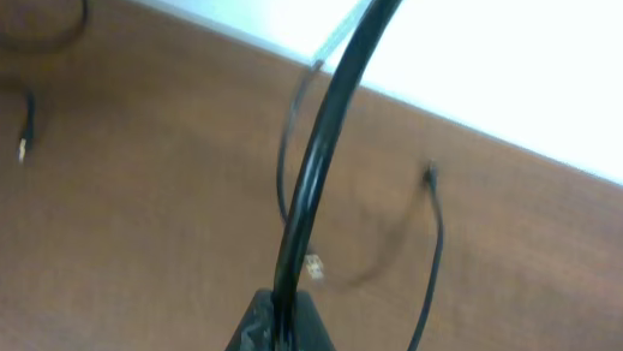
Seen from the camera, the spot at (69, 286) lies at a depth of 35.4 centimeters.
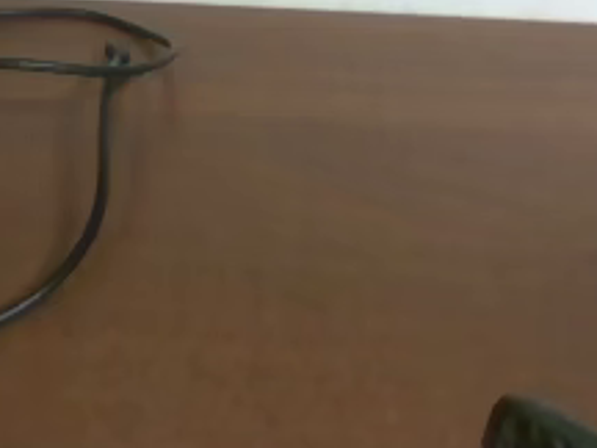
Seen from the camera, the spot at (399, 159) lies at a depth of 48.2 centimeters.
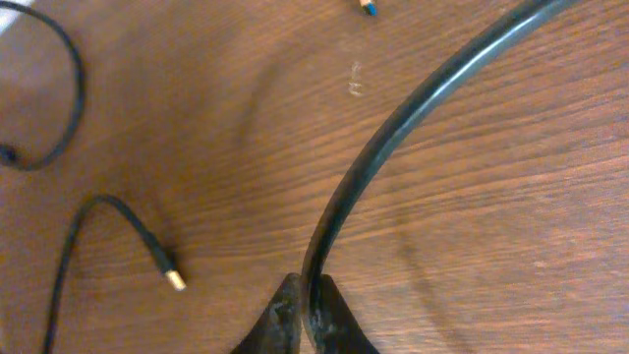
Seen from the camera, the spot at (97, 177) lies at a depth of 24.7 centimeters.
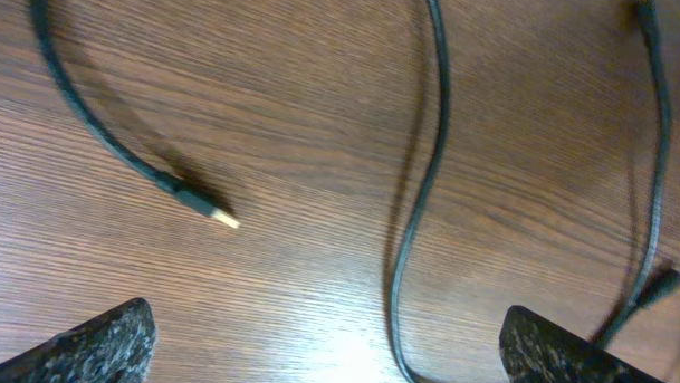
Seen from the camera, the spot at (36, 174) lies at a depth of 14.9 centimeters.
